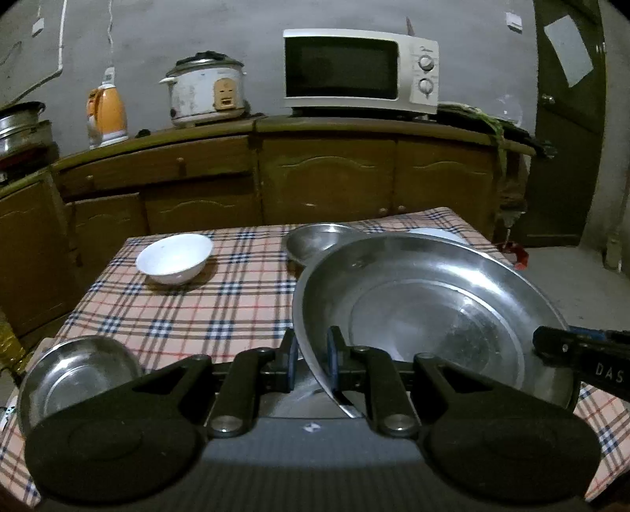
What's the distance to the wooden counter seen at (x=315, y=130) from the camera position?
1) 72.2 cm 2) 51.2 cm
1) 72.2 cm
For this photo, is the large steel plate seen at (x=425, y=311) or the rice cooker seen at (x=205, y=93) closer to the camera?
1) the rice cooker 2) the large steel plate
2) the large steel plate
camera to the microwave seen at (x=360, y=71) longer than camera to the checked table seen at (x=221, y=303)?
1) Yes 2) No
1) Yes
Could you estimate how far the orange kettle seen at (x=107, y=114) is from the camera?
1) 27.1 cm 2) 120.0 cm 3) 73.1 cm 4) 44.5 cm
3) 73.1 cm
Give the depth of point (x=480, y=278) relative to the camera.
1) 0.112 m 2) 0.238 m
2) 0.238 m
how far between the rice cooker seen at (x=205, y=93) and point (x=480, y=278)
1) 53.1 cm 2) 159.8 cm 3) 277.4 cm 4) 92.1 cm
4) 92.1 cm
